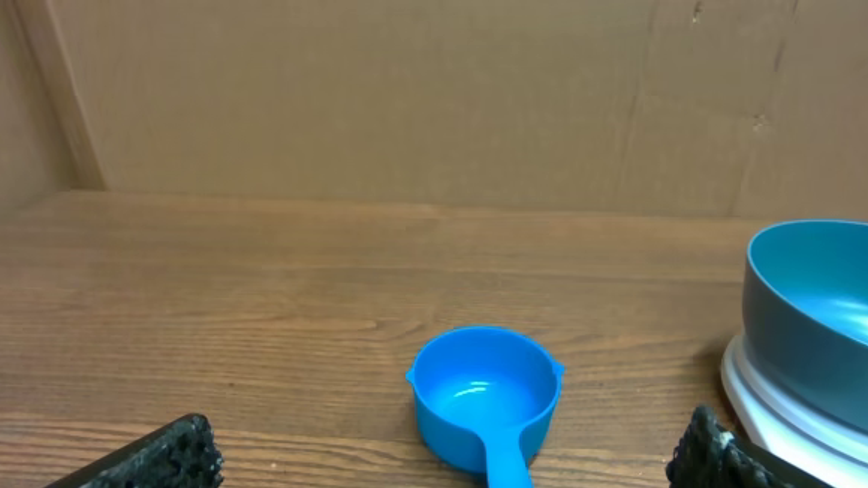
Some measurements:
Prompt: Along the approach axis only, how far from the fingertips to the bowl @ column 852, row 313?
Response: 23 centimetres

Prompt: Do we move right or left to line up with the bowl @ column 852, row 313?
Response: right

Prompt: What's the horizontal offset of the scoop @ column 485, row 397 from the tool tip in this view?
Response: right by 2 centimetres

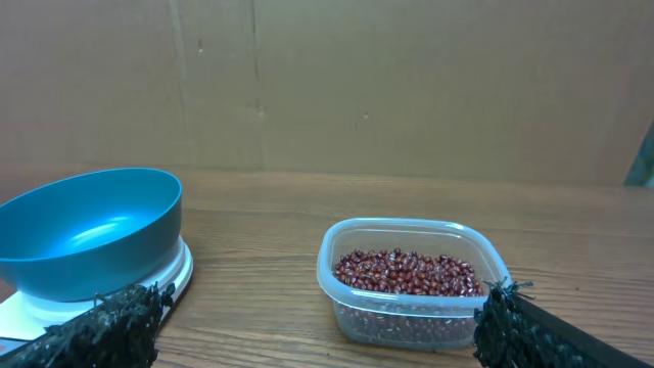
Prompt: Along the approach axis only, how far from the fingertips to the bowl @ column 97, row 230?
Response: 25 centimetres

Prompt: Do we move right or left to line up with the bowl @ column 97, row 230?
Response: left

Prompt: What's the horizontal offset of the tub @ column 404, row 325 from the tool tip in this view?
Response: right by 6 centimetres

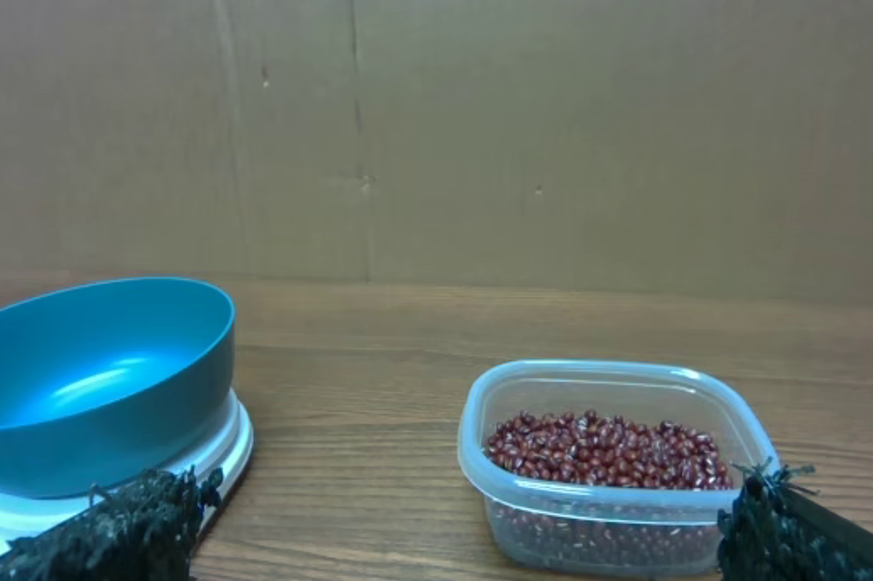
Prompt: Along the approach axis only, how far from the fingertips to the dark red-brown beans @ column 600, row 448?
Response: 18 centimetres

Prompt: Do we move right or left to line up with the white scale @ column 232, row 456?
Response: left

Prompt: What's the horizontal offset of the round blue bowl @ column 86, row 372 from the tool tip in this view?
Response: left by 27 centimetres

